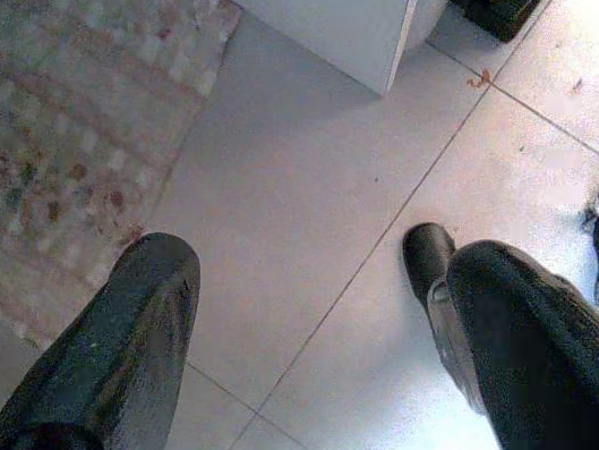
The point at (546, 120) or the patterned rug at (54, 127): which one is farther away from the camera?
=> patterned rug at (54, 127)
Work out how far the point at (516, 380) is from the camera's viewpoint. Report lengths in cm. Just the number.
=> 7.6
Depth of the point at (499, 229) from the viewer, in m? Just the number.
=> 0.602
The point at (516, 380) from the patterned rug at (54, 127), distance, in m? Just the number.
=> 0.743
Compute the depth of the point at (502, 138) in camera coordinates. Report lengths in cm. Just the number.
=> 59.1
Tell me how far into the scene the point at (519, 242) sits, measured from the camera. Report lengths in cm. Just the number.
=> 59.9
